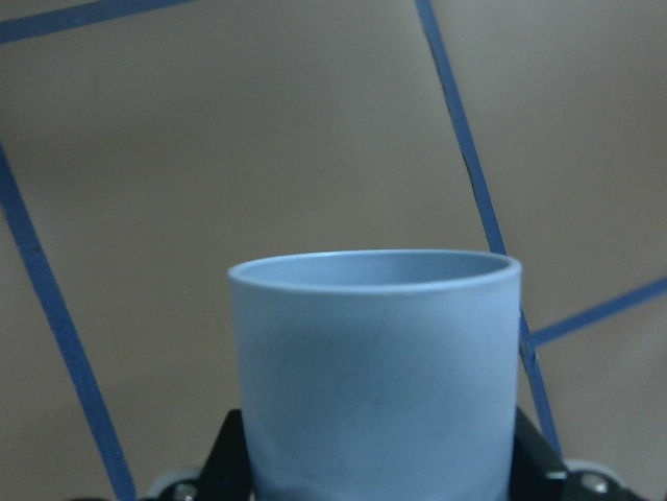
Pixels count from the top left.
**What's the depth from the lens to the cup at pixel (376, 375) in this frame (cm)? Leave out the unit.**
11.7

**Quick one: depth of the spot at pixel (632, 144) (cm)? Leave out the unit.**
31.9

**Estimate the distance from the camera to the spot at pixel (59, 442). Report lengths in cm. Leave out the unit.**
23.7

